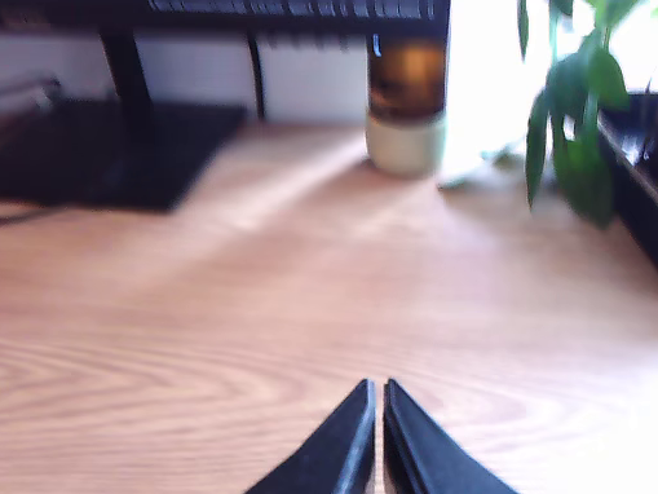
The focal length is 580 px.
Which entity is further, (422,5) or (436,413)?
(422,5)

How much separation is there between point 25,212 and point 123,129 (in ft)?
0.401

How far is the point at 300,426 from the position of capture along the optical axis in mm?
257

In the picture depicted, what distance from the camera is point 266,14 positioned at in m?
0.374

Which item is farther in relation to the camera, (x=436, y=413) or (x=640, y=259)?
(x=640, y=259)

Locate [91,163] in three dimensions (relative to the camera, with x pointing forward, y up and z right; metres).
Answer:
(0.464, 0.063, -0.180)

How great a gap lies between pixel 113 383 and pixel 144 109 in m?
0.311

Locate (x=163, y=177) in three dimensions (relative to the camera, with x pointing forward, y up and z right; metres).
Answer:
(0.441, 0.050, -0.120)

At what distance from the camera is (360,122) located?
52.9cm

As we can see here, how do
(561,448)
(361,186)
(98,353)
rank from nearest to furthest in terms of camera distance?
(561,448) → (98,353) → (361,186)

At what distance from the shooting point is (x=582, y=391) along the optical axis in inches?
10.33

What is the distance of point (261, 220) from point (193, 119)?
17.0 cm

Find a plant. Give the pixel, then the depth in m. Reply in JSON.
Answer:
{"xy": [595, 104], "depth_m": 0.365}

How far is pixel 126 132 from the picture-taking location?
0.508 meters

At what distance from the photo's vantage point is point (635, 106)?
1.542 feet

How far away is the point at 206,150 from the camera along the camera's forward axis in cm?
47.5

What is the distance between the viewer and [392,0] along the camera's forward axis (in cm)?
35.6

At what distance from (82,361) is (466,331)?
0.194 m
